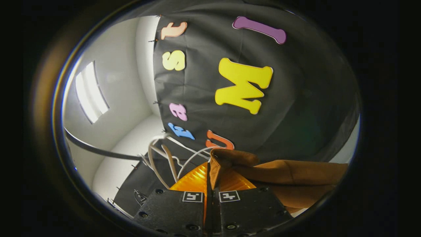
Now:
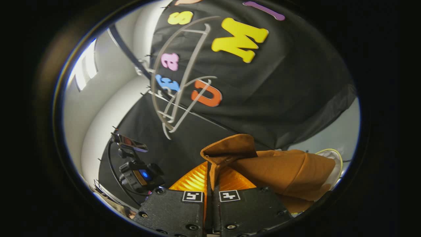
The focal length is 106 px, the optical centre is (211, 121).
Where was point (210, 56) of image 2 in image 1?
[216, 108]
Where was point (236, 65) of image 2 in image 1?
[244, 117]
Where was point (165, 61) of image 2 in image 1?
[174, 111]
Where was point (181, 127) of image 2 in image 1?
hidden
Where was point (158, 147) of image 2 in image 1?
hidden
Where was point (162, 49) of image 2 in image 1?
[168, 98]
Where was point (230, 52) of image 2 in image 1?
[235, 104]
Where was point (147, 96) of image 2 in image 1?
[164, 140]
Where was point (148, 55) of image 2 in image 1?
[156, 102]
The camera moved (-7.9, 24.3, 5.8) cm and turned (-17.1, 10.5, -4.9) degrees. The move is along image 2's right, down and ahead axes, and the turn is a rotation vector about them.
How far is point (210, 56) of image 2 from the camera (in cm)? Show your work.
In image 1: (216, 108)
Lens distortion: too large to triangulate
Depth ≈ 69.6 cm
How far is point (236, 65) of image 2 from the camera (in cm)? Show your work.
In image 1: (244, 117)
Lens distortion: too large to triangulate
Depth ≈ 68.9 cm
